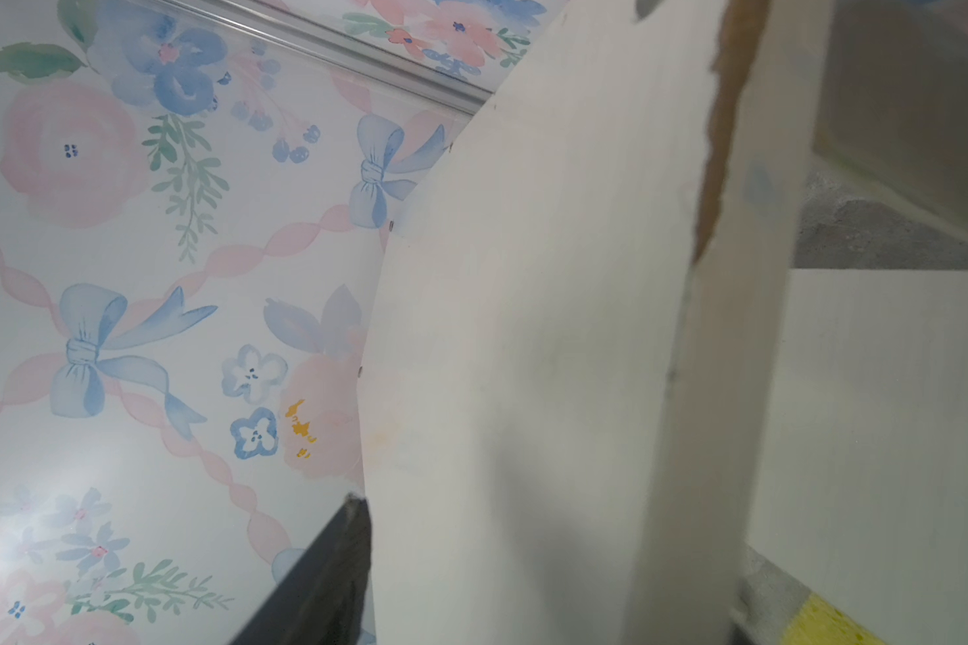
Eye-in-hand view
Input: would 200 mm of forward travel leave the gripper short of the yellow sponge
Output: nope
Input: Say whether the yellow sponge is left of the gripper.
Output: nope
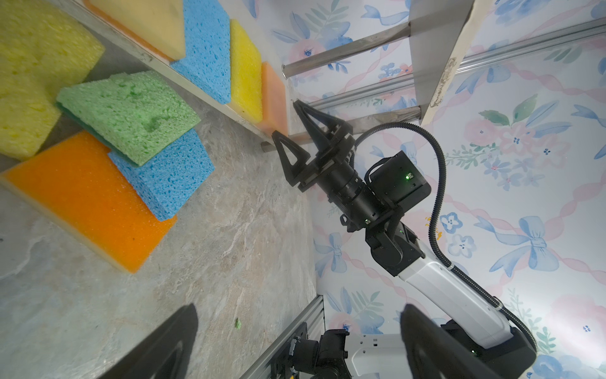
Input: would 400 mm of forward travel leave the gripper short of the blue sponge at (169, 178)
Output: nope
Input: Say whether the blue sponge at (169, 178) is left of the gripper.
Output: yep
